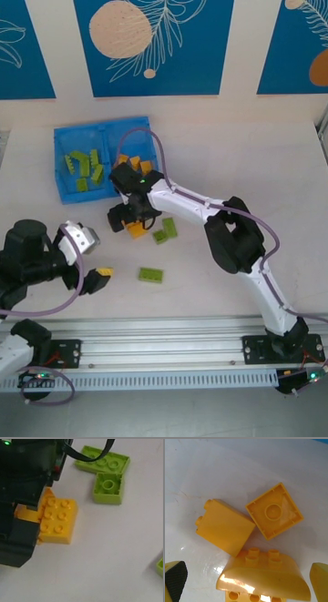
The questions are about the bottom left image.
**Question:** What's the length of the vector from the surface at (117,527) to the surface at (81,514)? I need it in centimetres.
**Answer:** roughly 4.6 centimetres

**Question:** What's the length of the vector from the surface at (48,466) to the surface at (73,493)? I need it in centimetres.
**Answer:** roughly 12.9 centimetres

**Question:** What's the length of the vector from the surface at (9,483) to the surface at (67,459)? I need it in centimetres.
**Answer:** roughly 17.4 centimetres

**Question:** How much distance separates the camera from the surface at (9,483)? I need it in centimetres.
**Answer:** Roughly 25.1 centimetres from the viewpoint.

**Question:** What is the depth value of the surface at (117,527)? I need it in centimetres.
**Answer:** The depth is 35.1 centimetres.

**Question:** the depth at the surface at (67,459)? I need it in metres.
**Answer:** 0.413 metres, roughly.

